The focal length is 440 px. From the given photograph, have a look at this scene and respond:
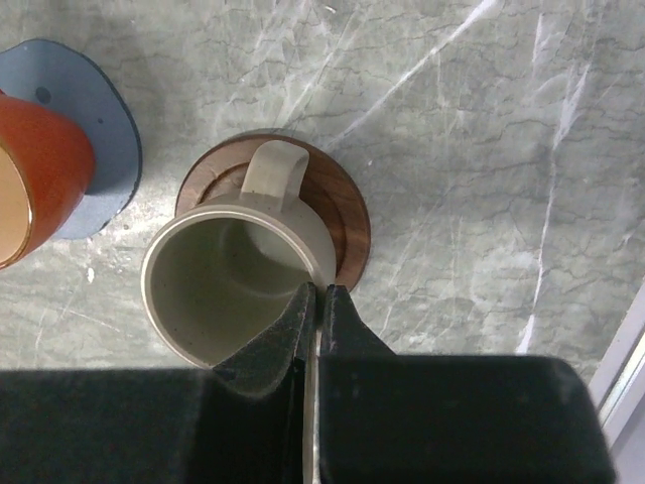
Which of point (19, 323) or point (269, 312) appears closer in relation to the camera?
point (269, 312)

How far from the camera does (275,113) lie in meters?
0.183

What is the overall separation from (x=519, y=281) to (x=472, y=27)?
11.0 cm

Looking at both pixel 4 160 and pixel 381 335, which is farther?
pixel 381 335

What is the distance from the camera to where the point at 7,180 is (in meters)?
0.151

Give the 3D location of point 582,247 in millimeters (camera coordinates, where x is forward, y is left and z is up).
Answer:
(184, -113, -2)

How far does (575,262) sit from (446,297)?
0.058m

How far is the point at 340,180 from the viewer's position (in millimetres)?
184

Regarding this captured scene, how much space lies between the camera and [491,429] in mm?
30

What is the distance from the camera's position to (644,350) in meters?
0.216

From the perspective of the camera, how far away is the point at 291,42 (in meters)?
0.171

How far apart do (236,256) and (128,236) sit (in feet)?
0.225

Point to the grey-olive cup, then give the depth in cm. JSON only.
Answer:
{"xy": [230, 282], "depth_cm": 18.4}

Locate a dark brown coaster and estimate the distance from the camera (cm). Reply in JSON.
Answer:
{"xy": [346, 211], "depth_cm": 18.8}

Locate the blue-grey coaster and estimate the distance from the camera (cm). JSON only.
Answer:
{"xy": [75, 87], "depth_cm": 19.1}

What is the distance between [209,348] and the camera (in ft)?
0.541

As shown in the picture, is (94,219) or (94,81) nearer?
(94,81)

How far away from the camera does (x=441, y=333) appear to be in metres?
0.212

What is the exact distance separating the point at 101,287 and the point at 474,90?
0.673 feet

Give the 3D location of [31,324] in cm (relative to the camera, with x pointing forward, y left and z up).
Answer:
(25.3, 16.4, -4.6)
